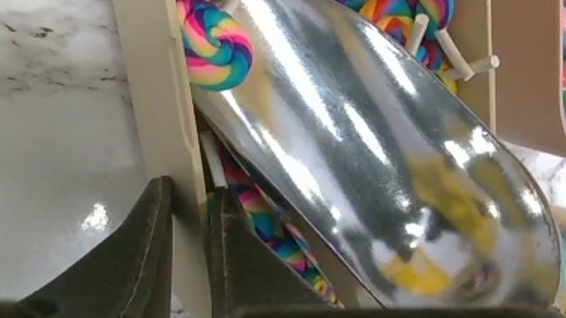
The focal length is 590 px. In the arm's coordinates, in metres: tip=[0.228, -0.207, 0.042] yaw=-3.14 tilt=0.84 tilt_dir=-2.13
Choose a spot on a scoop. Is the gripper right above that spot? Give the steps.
Scoop: at (352, 134)
Spot straight below the gripper: (152, 176)
Error right in the picture: about 0.029 m
Error up in the picture: about 0.019 m
Picture right, in the arm's axes = (cos(yaw), sin(yaw)) = (cos(-3.14), sin(-3.14)) = (-1.000, -0.002)
Picture up, in the arm's axes = (-sin(yaw), cos(yaw)) = (0.002, -1.000)
Move = error right * picture right + error up * picture up = 0.029 * (-1.000, -0.002) + 0.019 * (0.002, -1.000) = (-0.029, -0.019) m
Goal = tip + move = (0.228, -0.207) + (-0.029, -0.019) = (0.199, -0.226) m
Length of the move = sqrt((-0.029)^2 + (-0.019)^2) = 0.035 m
Lined up (within 0.02 m)? 0.035 >= 0.02, so no
